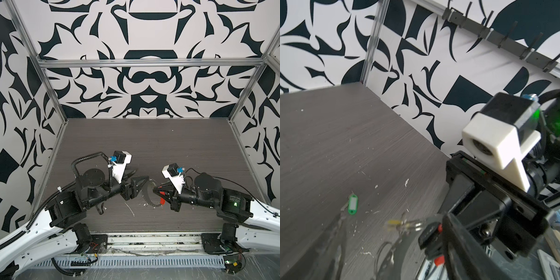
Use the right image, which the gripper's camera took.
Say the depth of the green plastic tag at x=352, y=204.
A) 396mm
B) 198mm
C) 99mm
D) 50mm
A) 396mm
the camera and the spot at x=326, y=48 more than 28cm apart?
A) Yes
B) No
A) Yes
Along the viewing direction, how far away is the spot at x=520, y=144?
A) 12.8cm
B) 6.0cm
A) 12.8cm
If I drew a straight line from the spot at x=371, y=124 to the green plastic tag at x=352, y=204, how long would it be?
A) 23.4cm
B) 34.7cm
B) 34.7cm
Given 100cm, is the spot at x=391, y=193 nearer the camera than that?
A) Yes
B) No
A) Yes
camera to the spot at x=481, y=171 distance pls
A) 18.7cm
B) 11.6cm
A) 18.7cm
